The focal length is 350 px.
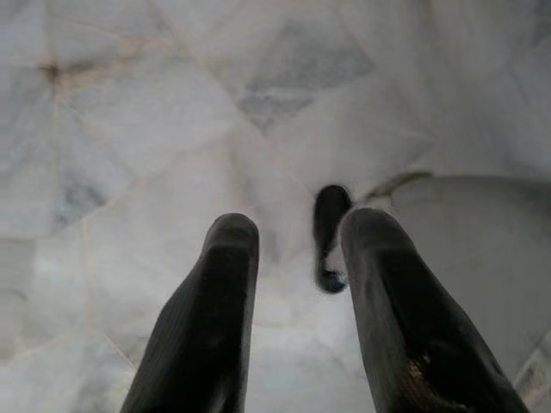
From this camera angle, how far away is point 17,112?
64.0 centimetres

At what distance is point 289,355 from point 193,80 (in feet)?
1.76

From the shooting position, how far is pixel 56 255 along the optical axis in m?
0.64

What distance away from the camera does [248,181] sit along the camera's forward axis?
2.105 ft

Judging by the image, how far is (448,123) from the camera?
64.1cm

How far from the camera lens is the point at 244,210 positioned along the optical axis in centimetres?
64.2

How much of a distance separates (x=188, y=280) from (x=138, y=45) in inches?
27.40

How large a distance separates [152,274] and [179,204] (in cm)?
14.0

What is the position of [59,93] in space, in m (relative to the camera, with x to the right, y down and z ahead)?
(-0.402, -0.206, 0.641)

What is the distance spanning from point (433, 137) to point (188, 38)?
488 mm

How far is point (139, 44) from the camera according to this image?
64.4 centimetres

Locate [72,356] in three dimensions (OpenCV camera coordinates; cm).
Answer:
(-38.0, 28.1, 64.3)

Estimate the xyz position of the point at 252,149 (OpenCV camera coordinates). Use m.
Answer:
(-0.047, -0.102, 0.641)

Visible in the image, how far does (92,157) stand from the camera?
25.31 inches

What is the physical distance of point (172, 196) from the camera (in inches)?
25.35

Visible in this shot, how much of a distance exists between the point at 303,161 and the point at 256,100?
141mm

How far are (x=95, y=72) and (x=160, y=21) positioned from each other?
0.15 meters

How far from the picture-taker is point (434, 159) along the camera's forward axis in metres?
0.63
